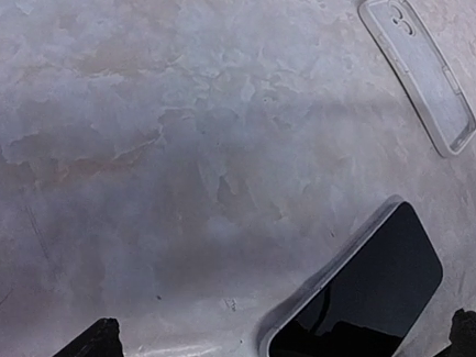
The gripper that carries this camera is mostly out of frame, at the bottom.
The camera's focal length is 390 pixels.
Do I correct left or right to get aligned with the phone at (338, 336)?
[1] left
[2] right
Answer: [2]
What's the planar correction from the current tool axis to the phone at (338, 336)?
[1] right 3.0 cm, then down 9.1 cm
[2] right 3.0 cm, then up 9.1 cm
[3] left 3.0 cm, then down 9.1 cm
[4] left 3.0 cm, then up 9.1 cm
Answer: [1]
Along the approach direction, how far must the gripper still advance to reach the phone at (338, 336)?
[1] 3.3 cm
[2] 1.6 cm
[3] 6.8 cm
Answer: [3]
